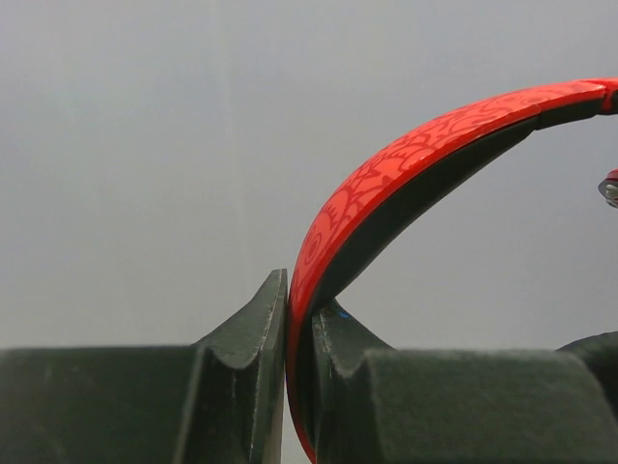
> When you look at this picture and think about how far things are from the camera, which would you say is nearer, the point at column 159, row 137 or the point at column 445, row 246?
Comparing the point at column 159, row 137 with the point at column 445, row 246, the nearer to the camera is the point at column 159, row 137.
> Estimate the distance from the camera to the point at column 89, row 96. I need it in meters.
The camera is separated from the point at column 89, row 96 by 0.482 m.
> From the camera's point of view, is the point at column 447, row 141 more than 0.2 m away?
no
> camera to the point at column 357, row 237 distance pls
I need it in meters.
The camera depth at the point at column 357, row 237 is 0.099 m.
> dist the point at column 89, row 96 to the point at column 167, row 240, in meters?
The actual distance between the point at column 89, row 96 and the point at column 167, row 240 is close to 0.216 m.
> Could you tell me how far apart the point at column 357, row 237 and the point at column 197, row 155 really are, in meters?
Measured point to point, the point at column 357, row 237 and the point at column 197, row 155 are 0.480 m apart.
